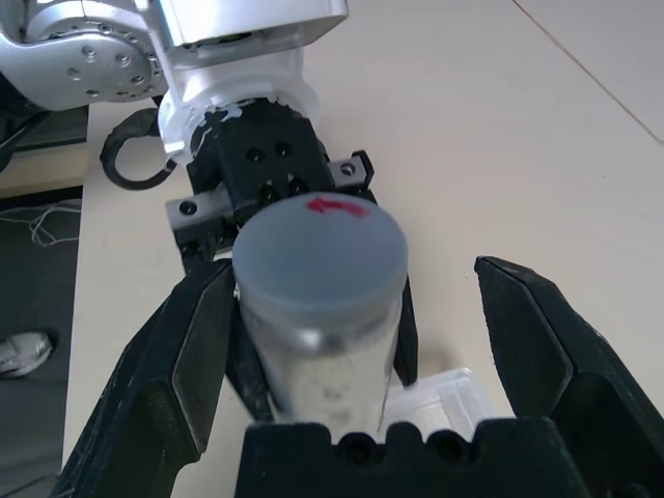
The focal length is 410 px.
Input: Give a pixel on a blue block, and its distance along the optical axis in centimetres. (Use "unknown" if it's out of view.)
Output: unknown
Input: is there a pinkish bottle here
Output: no
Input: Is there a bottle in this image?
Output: yes
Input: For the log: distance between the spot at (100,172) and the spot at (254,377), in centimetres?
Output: Looks like 33.8 centimetres.
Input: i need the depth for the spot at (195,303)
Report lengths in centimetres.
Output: 9.6 centimetres or so.
